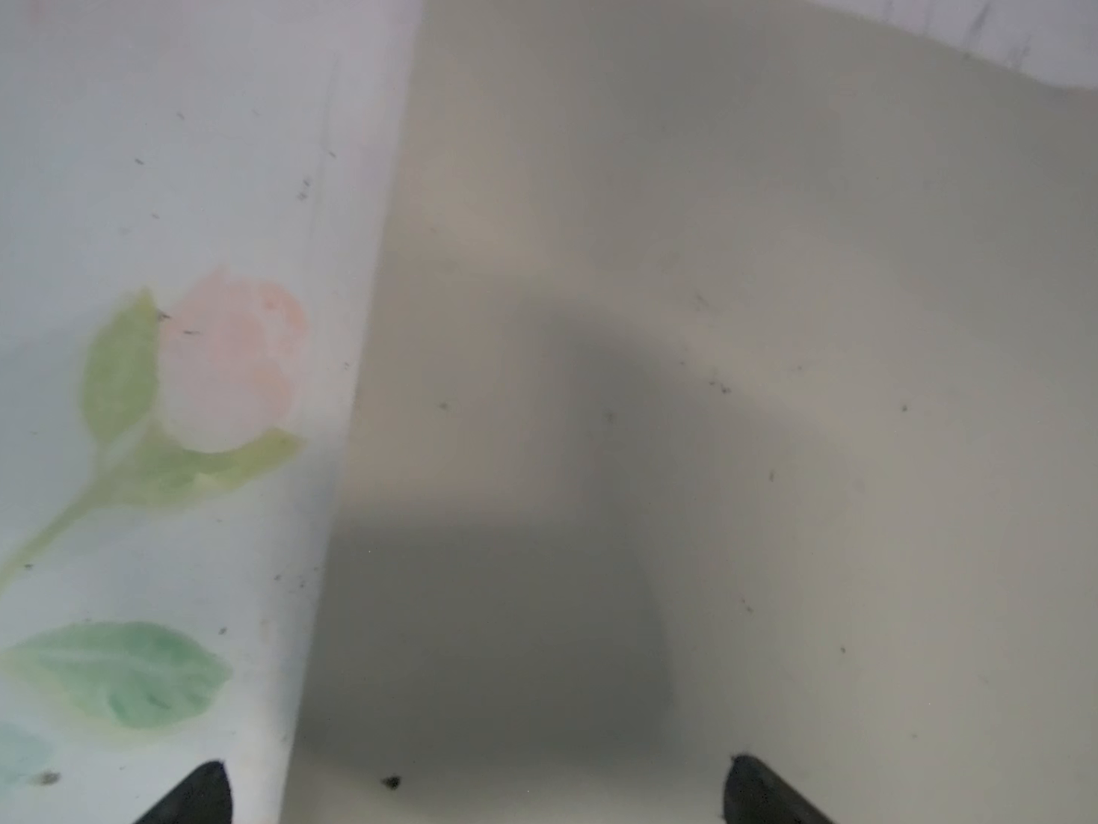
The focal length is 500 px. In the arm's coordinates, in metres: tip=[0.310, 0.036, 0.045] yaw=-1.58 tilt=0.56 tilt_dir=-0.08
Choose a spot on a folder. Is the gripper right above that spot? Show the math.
Folder: at (785, 388)
Going straight down, the gripper lands at: (464, 714)
Offset right in the picture: about 0.087 m
Offset up in the picture: about 0.079 m
Picture right, in the arm's axes = (cos(yaw), sin(yaw)) = (cos(-1.58), sin(-1.58)) = (-0.009, -1.000)
Picture up, in the arm's axes = (-sin(yaw), cos(yaw)) = (1.000, -0.009)
Move = offset right * picture right + offset up * picture up = 0.087 * (-0.009, -1.000) + 0.079 * (1.000, -0.009) = (0.078, -0.088) m
Goal = tip + move = (0.310, 0.036) + (0.078, -0.088) = (0.388, -0.052) m
Length of the move = sqrt(0.078^2 + (-0.088)^2) = 0.118 m
Lined up (within 0.02 m)? 0.118 >= 0.02, so no
